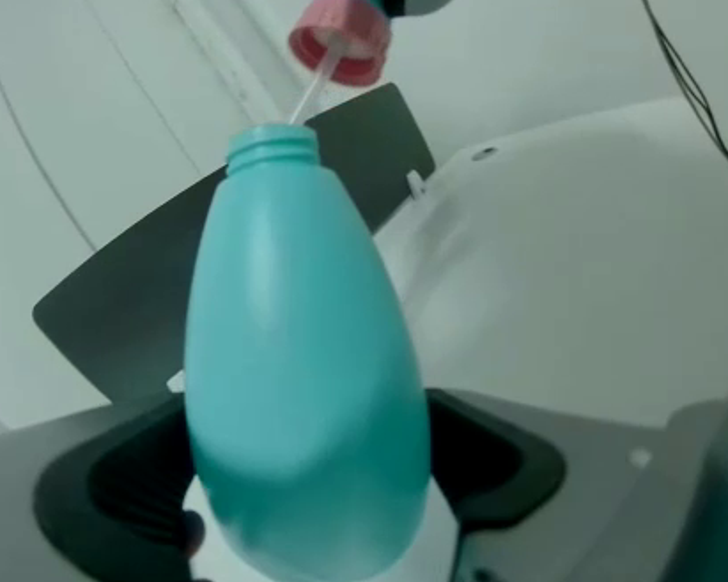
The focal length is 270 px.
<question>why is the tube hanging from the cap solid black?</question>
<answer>the tube isn't black, it's clear or whitish.</answer>
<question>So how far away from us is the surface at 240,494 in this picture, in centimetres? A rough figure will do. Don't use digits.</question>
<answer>six centimetres</answer>
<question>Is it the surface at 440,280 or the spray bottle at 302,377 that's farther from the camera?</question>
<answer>the surface at 440,280</answer>
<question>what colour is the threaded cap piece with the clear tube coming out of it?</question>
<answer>pinkish red</answer>
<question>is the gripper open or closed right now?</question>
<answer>partly open, around a bottle</answer>
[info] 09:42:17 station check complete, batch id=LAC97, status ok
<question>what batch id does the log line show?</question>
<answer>the batch id is LAC97.</answer>
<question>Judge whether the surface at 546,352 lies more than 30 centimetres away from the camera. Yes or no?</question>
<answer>no</answer>
